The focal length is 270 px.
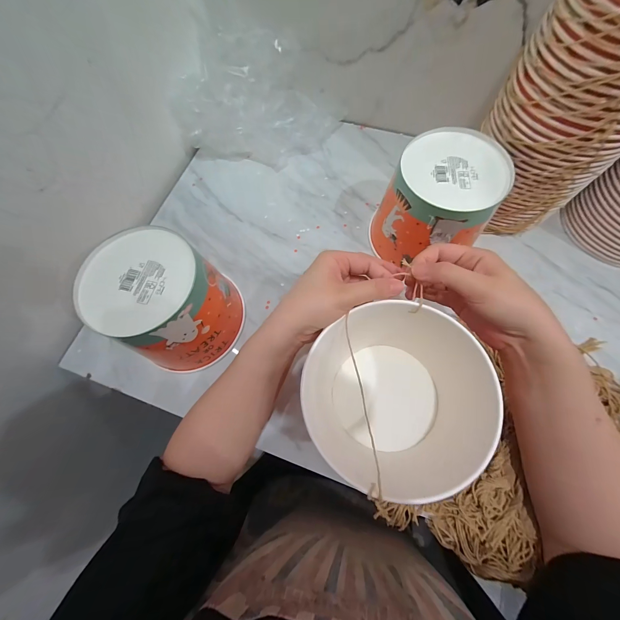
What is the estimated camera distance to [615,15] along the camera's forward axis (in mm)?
226

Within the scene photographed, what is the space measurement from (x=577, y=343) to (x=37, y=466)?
0.857 meters

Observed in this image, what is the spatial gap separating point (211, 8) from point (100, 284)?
1.628 ft

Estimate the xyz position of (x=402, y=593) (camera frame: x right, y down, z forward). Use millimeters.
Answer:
(78, 239, 230)

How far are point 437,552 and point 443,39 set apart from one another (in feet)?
2.351

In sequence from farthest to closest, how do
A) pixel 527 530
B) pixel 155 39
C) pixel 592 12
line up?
pixel 155 39, pixel 527 530, pixel 592 12

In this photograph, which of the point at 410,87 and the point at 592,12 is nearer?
the point at 592,12

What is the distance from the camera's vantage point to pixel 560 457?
24.3 cm

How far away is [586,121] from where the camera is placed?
0.282m

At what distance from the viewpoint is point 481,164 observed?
33.6 centimetres

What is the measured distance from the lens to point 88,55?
34.1 centimetres

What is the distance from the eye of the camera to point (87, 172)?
38.0cm

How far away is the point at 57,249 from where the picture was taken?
37.4cm

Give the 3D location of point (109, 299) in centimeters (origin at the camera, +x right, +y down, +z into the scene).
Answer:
(-21.1, -1.1, 28.8)

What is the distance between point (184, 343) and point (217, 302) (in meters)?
0.061

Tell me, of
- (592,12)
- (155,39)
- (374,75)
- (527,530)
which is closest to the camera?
(592,12)

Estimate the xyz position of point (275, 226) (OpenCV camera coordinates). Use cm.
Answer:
(-5.9, -14.3, 46.6)

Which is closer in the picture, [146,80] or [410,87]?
[146,80]

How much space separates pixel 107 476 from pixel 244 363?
572 mm

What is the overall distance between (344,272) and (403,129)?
1.412 feet

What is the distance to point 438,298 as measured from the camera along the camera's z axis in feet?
1.079

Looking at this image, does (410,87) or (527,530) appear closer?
(527,530)

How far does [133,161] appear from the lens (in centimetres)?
43.3
